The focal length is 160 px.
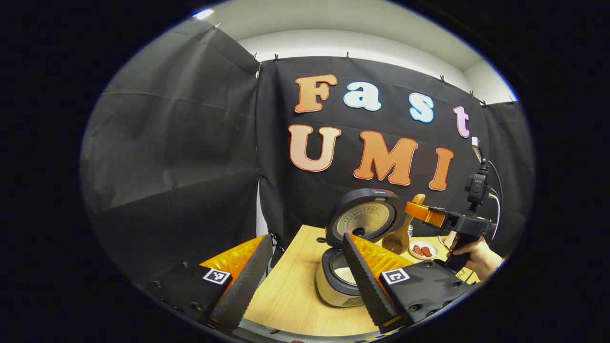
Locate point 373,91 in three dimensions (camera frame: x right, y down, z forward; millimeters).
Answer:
(437, -591, 755)

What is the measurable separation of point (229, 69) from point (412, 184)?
1363 millimetres

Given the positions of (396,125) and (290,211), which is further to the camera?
(290,211)

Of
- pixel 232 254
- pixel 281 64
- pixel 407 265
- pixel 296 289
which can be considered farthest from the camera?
pixel 281 64

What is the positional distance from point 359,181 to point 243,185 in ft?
2.299

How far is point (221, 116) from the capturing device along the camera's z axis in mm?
668

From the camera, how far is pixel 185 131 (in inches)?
18.40

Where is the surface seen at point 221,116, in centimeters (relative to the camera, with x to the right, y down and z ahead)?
(-43.4, -35.1, 66.8)

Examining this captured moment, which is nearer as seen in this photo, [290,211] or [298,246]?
[298,246]

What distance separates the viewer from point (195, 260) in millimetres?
507

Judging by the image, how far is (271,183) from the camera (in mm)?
1081

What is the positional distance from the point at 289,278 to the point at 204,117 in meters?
0.860

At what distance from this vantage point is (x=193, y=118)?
49.7cm

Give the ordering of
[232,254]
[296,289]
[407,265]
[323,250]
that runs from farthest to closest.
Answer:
[323,250]
[296,289]
[232,254]
[407,265]

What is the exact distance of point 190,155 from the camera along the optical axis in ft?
1.696

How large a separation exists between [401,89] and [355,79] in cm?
32.2

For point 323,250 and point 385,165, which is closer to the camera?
point 323,250

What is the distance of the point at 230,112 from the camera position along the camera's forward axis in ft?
2.384

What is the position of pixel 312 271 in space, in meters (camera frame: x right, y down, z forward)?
(0.034, 0.446, 0.498)

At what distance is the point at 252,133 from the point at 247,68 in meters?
0.563

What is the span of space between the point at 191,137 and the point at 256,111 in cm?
58.3

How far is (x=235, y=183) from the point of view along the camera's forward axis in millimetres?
808

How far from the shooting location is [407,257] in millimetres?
541
